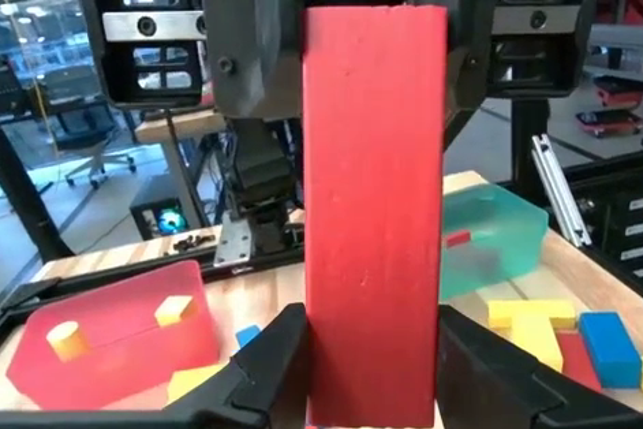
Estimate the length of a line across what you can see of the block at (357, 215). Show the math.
True size ≈ 2.9 cm
Opposite edges: (307, 214), (442, 217)
Size in pixels = √((442 - 307)² + (217 - 214)²) = 135 px
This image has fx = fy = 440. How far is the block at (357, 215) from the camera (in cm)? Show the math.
Depth = focal length × true size / size in pixels = 440 × 2.9 / 135 = 9.5 cm
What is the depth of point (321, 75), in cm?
9.2
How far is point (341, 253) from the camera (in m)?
0.097
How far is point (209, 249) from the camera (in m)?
0.659
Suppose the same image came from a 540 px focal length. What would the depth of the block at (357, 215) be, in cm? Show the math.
Depth = focal length × true size / size in pixels = 540 × 2.9 / 135 = 11.6 cm
